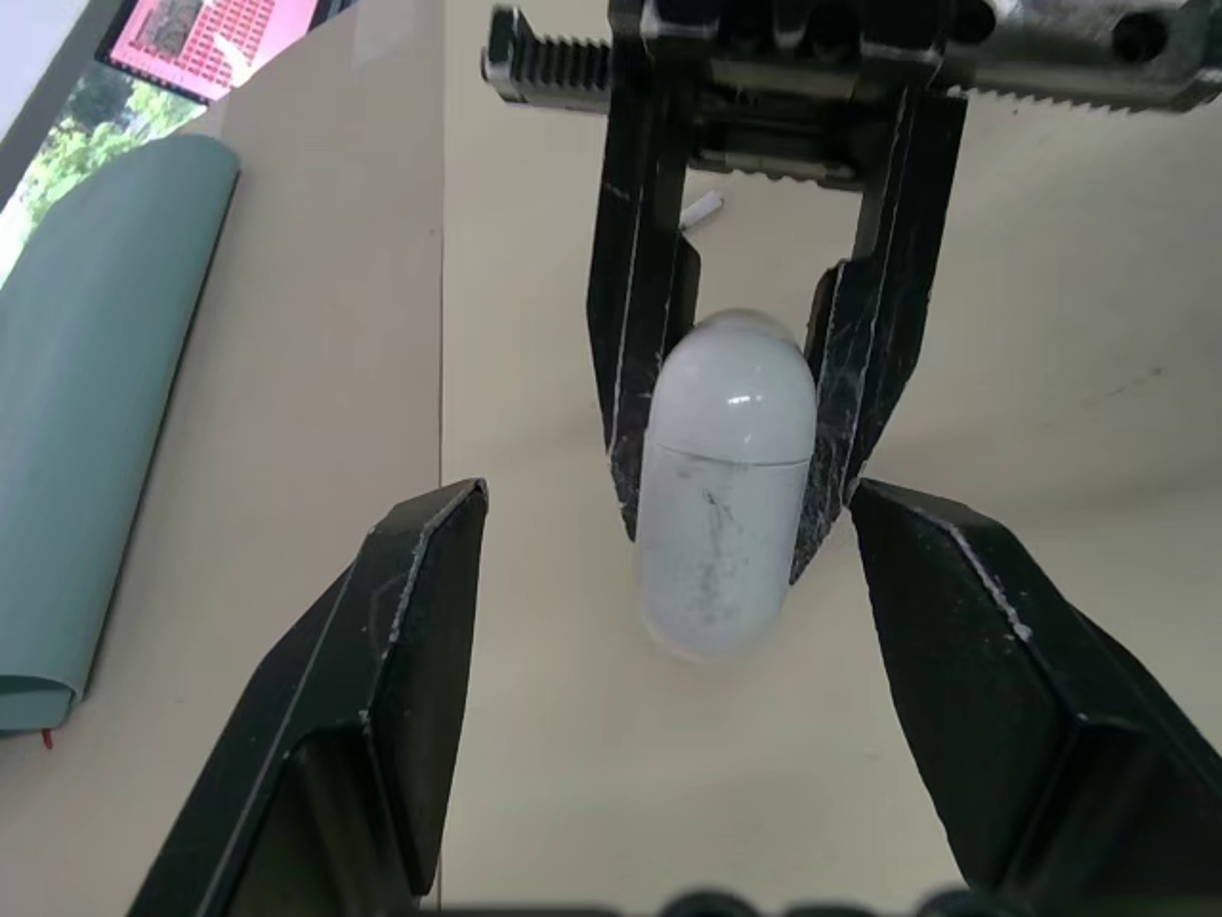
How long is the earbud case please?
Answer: 49 millimeters
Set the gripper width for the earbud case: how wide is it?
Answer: 22 millimeters
